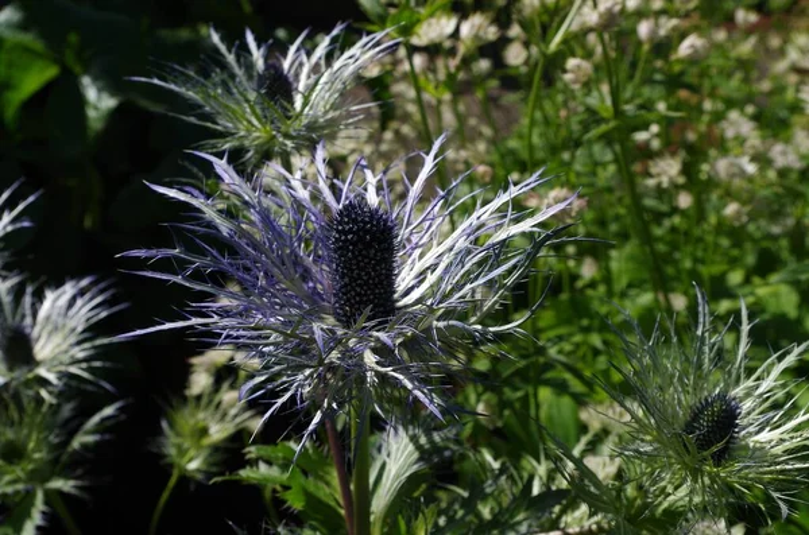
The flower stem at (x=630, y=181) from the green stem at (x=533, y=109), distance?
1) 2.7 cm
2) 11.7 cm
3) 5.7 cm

3)

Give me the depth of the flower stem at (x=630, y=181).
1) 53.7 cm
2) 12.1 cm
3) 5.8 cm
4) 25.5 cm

1)

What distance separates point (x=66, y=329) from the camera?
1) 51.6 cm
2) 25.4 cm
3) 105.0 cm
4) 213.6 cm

1)

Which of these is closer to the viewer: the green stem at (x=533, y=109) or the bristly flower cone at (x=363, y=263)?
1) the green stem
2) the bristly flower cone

2)

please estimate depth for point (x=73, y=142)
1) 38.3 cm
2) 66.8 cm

2)

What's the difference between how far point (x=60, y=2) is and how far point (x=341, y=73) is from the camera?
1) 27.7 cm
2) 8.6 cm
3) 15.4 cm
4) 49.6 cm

1)

